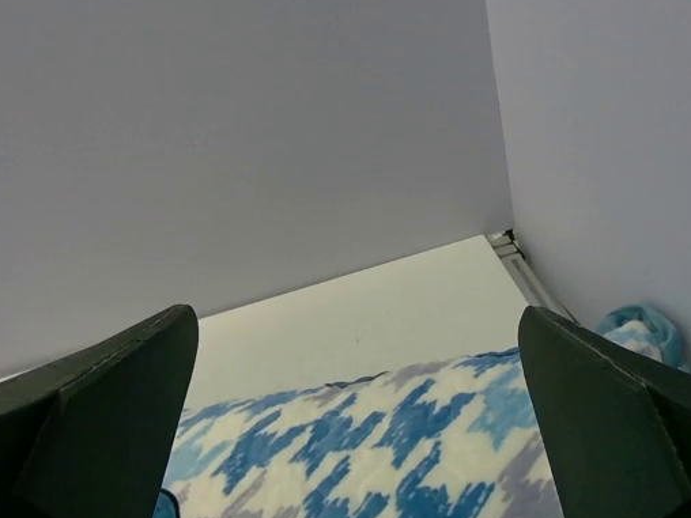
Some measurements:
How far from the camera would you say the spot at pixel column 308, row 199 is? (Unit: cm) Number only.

87.5

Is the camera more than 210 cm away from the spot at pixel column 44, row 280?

nope

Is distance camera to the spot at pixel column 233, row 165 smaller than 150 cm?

yep

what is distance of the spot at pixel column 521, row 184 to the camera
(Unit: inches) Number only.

32.8

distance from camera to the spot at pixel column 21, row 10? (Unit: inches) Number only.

26.4

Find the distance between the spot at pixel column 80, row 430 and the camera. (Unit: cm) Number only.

9.2

